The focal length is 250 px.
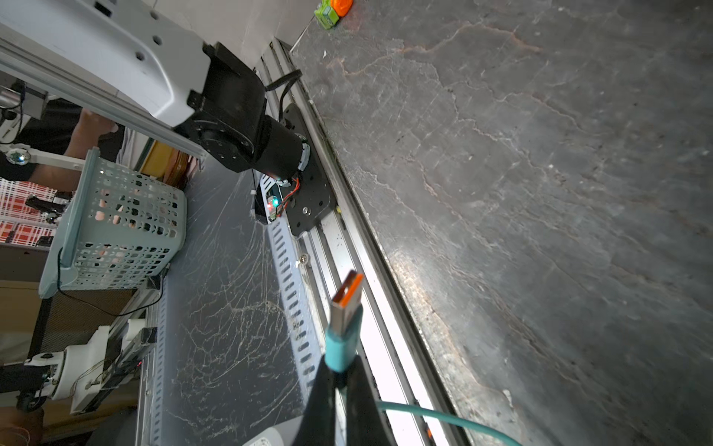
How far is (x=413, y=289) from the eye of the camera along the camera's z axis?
8.09 inches

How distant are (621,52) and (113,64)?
34.4cm

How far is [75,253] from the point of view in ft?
1.36

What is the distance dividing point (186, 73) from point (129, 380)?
0.70 meters

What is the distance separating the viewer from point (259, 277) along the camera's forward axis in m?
0.34

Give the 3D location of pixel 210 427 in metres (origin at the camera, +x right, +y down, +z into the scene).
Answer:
(-0.173, 0.247, 0.325)

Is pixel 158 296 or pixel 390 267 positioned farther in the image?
pixel 158 296

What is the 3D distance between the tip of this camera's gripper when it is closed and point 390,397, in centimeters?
13.2

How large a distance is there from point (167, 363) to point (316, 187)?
42.0cm

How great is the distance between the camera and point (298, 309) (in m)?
0.28

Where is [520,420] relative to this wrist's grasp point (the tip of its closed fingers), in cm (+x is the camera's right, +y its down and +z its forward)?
(10.4, 5.8, 5.2)

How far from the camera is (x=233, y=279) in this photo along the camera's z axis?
1.238ft

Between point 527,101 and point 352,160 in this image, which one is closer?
point 527,101

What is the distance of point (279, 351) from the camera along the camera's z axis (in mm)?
281

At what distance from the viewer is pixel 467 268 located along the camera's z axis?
0.18 meters

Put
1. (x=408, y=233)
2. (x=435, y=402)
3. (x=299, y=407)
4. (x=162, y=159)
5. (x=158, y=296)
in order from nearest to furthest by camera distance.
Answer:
(x=435, y=402), (x=408, y=233), (x=299, y=407), (x=158, y=296), (x=162, y=159)

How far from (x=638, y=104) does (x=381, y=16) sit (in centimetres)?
27.4

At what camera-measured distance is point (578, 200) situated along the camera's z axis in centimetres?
15.5

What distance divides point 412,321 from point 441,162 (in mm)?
129

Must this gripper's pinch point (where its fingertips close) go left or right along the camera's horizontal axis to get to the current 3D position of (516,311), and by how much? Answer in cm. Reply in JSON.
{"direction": "right", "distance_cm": 11.1}

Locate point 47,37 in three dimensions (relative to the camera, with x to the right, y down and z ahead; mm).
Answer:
(-190, -112, 160)

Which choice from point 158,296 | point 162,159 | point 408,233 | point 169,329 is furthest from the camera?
point 162,159

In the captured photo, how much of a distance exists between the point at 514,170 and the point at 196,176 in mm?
624

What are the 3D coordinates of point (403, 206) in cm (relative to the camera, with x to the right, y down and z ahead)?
(5.5, -1.4, 23.0)

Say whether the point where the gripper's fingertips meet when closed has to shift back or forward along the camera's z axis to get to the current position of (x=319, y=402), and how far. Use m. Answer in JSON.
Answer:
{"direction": "back", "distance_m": 0.027}

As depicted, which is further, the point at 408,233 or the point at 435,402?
the point at 408,233

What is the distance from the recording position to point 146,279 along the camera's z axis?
558mm
